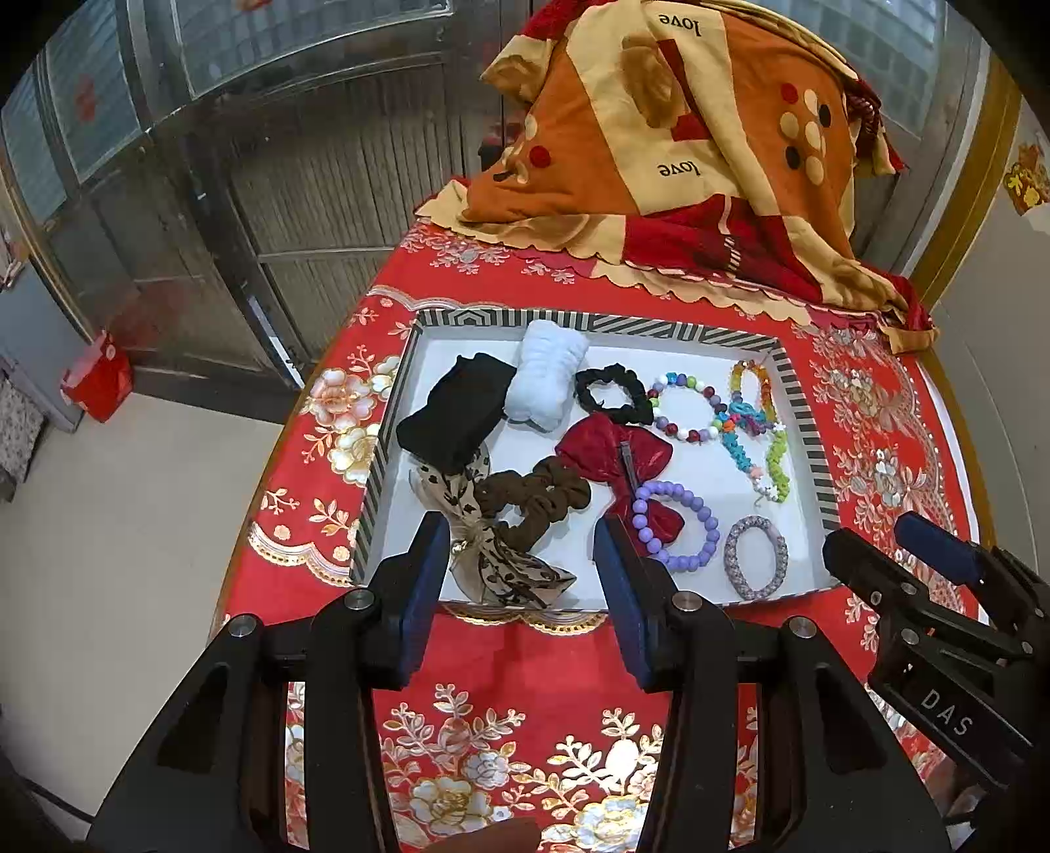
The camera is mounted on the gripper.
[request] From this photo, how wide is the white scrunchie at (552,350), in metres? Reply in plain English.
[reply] The real width of the white scrunchie at (552,350) is roughly 0.041 metres.
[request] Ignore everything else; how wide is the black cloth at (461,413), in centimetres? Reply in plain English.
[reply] The span of the black cloth at (461,413) from edge to edge is 4.9 centimetres.
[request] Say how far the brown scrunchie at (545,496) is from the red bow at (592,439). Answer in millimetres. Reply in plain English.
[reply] Between the brown scrunchie at (545,496) and the red bow at (592,439), the distance is 56 millimetres.
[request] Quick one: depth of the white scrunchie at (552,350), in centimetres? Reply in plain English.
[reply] Relative to the camera, the white scrunchie at (552,350) sits at a depth of 29.1 centimetres.
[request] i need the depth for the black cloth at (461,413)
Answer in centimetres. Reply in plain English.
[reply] The camera sees the black cloth at (461,413) at a depth of 26.4 centimetres.
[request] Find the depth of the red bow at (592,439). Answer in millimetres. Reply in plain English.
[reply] The depth of the red bow at (592,439) is 281 millimetres.
